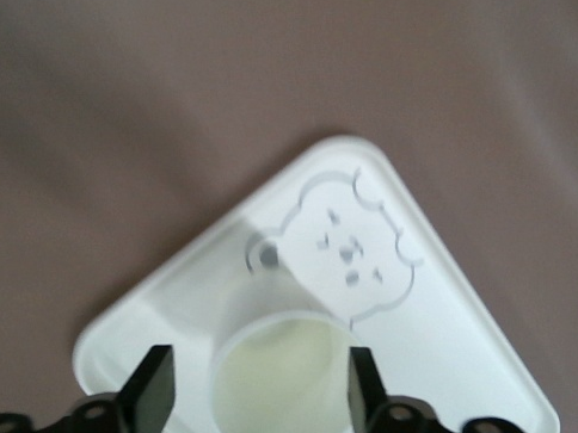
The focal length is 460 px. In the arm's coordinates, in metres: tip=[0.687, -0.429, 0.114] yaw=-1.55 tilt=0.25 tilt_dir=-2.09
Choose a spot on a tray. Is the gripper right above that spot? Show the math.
Tray: at (465, 329)
Where the gripper would land: (229, 277)
Gap right in the picture ≈ 0.159 m
Gap up in the picture ≈ -0.055 m
Picture right, in the arm's axes = (cos(yaw), sin(yaw)) = (cos(-1.55), sin(-1.55)) = (0.021, -1.000)
Picture up, in the arm's axes = (-sin(yaw), cos(yaw)) = (1.000, 0.021)
Move = gap right × picture right + gap up × picture up = 0.159 × (0.021, -1.000) + (-0.055) × (1.000, 0.021) = (-0.052, -0.160) m
Goal = tip + move = (0.687, -0.429) + (-0.052, -0.160) = (0.635, -0.589) m
Length of the move = √((-0.052)² + (-0.160)²) = 0.168 m
Lined up (within 0.02 m)? 0.168 ≥ 0.02, so no
